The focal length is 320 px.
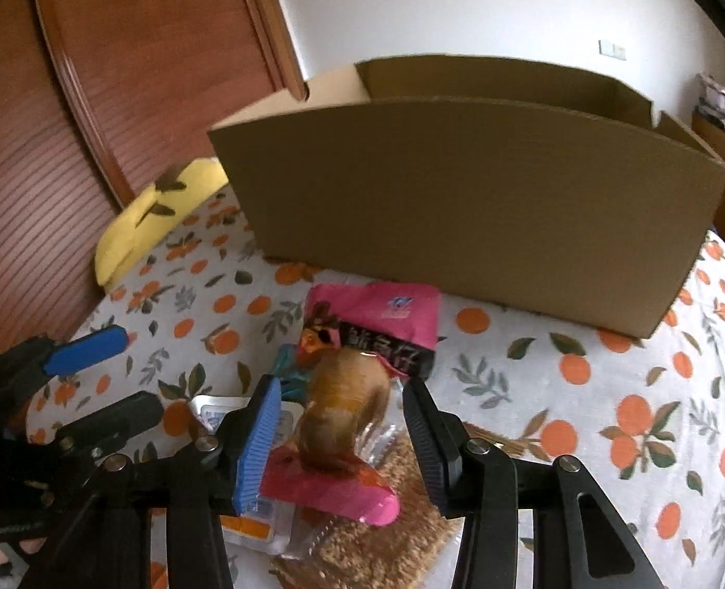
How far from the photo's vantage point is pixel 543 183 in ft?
0.39

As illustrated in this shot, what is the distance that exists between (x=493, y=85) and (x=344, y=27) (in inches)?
73.33

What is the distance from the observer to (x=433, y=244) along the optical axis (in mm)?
176

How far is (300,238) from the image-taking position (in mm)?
227

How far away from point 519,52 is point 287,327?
75.85 inches

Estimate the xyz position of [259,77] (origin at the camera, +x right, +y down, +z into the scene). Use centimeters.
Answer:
(-33.9, -74.4, 86.8)

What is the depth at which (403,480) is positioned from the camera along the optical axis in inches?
4.48

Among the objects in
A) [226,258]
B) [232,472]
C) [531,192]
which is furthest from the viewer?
[226,258]

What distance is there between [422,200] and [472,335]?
3.22 inches

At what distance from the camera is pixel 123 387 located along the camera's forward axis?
192 mm

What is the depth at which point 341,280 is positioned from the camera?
0.23 m

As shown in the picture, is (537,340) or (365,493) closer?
(365,493)

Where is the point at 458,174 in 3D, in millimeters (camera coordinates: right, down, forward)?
(45, -55, 137)

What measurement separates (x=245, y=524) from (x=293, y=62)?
227.9cm

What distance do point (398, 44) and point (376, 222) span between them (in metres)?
1.92

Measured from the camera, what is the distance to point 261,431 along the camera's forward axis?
0.281ft

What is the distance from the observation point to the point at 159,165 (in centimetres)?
64.5

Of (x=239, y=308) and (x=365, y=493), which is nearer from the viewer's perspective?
(x=365, y=493)

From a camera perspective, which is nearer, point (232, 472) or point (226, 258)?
point (232, 472)

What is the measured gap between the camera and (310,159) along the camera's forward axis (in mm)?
166

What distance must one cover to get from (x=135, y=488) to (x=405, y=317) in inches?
4.86

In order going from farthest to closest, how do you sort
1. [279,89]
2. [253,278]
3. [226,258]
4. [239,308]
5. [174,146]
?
[279,89]
[174,146]
[226,258]
[253,278]
[239,308]

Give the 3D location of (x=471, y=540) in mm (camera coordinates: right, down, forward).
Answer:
(22, 48, 46)
